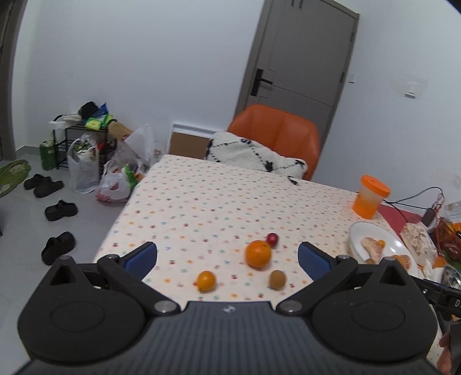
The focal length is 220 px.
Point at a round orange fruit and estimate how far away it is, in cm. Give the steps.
Location: (258, 253)
Edge pixels: (245, 253), (271, 253)
Size in the image = 271 - 245 = 26 px
True size ≈ 3.8 cm
Depth = focal length · true size / size in the image = 220 · 3.8 / 26 = 32.2 cm
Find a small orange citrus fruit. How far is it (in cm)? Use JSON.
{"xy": [205, 281], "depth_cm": 24.8}
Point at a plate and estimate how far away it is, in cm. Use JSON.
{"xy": [360, 229], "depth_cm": 42.1}
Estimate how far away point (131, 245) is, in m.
0.285
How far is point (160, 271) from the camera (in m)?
0.261
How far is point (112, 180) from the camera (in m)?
1.424
